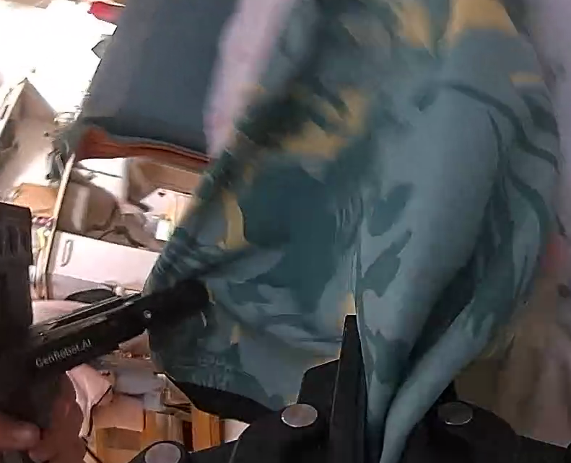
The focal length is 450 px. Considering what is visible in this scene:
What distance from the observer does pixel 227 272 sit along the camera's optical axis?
9.75 inches

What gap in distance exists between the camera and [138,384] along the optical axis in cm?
166.7

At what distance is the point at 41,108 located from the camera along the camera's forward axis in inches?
110.03

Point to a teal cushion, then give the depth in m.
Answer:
(164, 40), 0.609 m

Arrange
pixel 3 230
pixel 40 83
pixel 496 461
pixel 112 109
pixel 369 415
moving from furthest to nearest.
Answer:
pixel 40 83, pixel 112 109, pixel 3 230, pixel 369 415, pixel 496 461

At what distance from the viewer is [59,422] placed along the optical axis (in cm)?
20.5

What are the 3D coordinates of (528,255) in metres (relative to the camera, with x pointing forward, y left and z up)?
(0.090, -0.054, -0.006)

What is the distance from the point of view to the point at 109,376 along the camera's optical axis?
1623 mm

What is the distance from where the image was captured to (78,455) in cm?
21.4

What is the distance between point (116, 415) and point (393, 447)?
1885mm

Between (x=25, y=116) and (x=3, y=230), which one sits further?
(x=25, y=116)

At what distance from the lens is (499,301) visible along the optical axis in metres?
0.089

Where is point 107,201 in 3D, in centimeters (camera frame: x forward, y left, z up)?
(269.0, 114.7, 17.8)

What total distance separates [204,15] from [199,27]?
0.039 m

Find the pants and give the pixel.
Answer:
(395, 169)

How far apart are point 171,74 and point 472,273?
58.3 cm

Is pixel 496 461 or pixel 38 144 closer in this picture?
pixel 496 461

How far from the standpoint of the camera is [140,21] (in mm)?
601

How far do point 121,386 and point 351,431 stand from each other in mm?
1812
